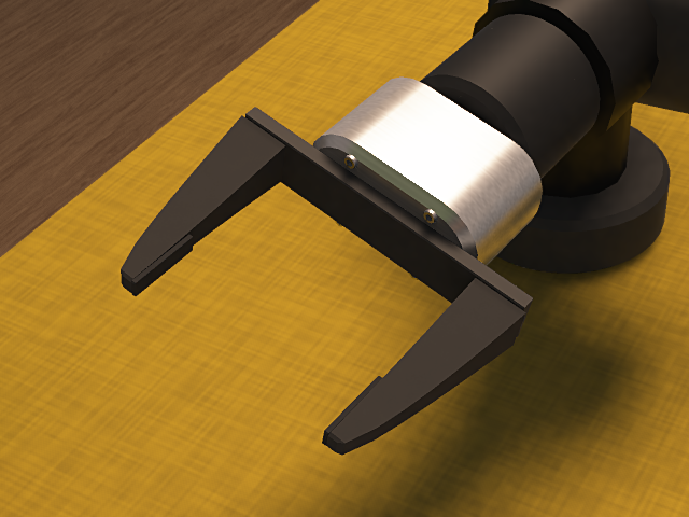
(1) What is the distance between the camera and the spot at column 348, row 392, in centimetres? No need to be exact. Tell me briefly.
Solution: The spot at column 348, row 392 has a depth from the camera of 60 centimeters.
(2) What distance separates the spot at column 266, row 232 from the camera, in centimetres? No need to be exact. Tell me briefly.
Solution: The camera sees the spot at column 266, row 232 at a depth of 70 centimeters.
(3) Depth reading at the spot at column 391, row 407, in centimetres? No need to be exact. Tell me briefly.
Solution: Looking through the camera, the spot at column 391, row 407 is about 38 centimeters away.
